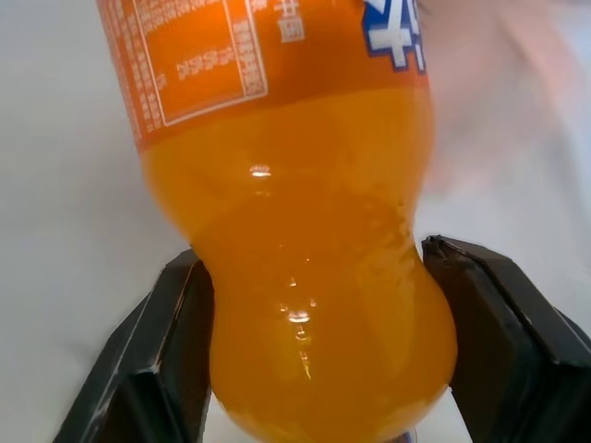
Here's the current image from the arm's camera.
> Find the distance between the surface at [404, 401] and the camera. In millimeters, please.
About 67 mm
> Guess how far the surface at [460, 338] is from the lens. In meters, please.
About 0.074 m
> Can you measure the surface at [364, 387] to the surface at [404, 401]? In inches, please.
About 0.3 in
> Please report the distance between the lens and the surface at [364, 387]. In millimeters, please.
About 67 mm
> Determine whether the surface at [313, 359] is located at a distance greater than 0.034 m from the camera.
Yes
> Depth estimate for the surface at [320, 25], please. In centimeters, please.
About 5.8 cm
